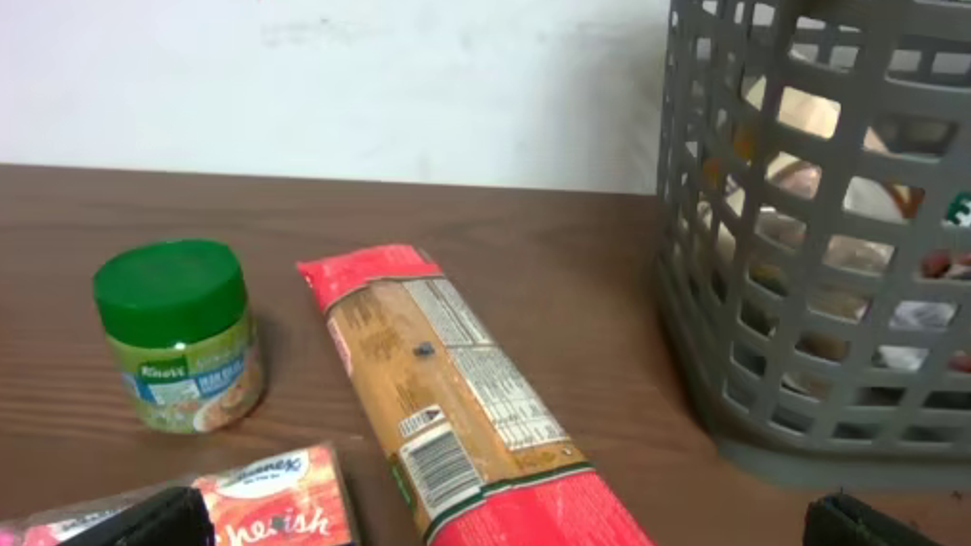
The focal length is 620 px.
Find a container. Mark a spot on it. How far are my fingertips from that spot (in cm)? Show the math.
Where the fingertips would meet: pixel (502, 524), depth ~ 9.5 cm
Container: pixel (169, 284), depth ~ 29.0 cm
Forward = object depth - fingertip depth = 29.0 - 9.5 = 19.5 cm
Right of the fingertips ~ -15.8 cm
Down from the fingertips ~ -4.3 cm
Distance = sqrt(forward**2 + right**2 + down**2) = sqrt(19.5**2 + (-15.8)**2 + (-4.3)**2) = 25.5 cm
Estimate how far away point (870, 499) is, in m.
0.309
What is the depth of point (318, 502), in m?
0.228
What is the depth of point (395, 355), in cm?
34.1
